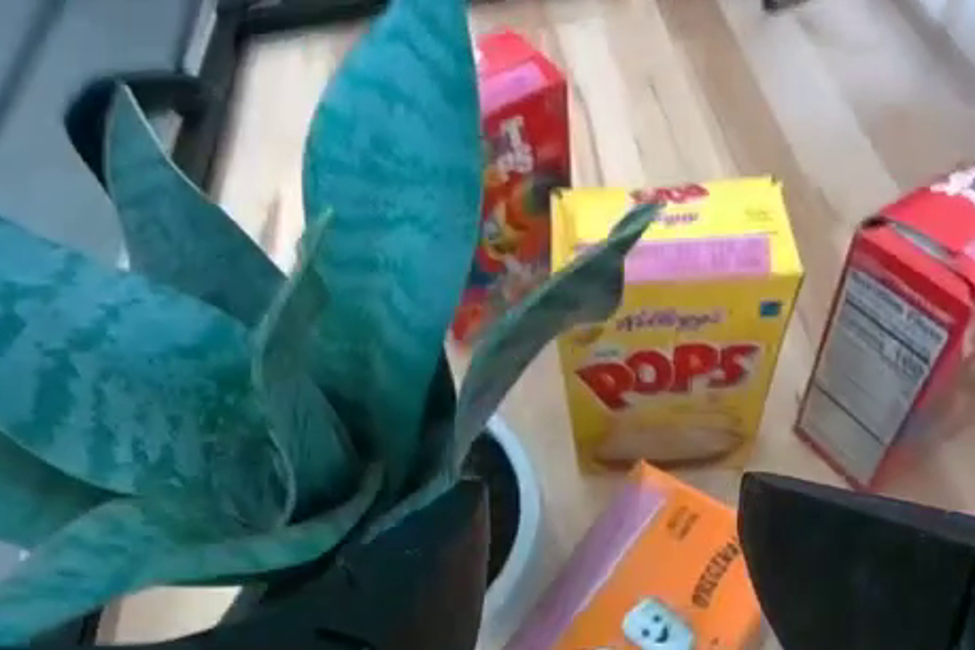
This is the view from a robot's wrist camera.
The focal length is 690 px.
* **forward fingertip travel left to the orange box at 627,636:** 0.03 m
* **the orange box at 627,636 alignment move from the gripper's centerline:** 0.01 m to the right; 0.05 m down
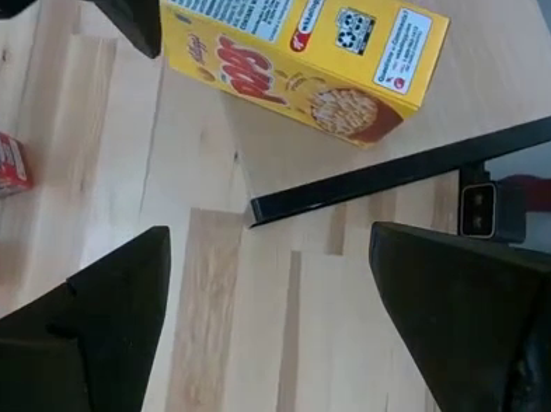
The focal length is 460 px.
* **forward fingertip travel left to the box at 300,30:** 0.10 m
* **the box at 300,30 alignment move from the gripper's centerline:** 0.02 m to the right; 0.04 m up
